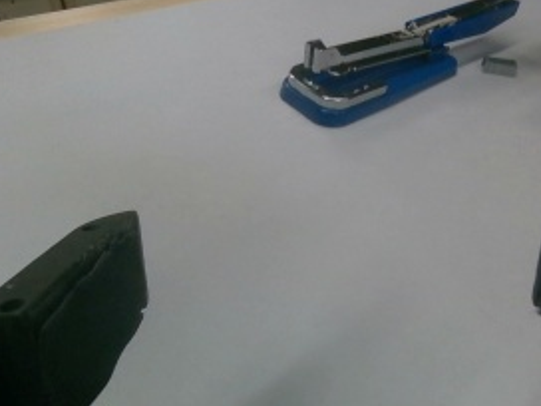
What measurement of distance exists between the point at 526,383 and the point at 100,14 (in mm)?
463

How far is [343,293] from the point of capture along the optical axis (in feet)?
0.577

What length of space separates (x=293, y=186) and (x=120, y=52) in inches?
7.56

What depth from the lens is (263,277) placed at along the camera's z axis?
18.1 cm

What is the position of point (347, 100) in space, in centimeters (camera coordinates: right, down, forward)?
(4.6, -6.1, 25.6)

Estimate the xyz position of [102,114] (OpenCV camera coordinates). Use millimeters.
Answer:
(-102, -54, 267)

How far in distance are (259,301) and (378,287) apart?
0.164ft

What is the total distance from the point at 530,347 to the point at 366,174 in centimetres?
11.1

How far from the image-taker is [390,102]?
0.277m

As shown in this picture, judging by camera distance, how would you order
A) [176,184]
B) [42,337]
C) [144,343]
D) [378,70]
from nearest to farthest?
[42,337] < [144,343] < [176,184] < [378,70]

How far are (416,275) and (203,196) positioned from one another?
10.7cm

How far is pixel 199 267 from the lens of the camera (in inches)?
7.28

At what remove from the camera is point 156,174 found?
0.229 meters

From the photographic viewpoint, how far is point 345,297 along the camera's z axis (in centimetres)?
17.4

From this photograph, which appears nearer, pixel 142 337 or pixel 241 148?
pixel 142 337

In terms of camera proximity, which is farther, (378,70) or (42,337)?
(378,70)

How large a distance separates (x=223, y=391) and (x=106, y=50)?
0.909 ft

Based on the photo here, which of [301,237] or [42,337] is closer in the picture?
[42,337]

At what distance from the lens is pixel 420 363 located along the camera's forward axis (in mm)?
154

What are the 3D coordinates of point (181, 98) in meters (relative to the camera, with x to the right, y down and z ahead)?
(-0.057, -0.068, 0.283)

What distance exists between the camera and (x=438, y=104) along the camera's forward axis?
284 mm

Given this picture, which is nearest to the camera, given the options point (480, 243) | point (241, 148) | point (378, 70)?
point (480, 243)

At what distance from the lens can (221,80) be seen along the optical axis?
300 mm
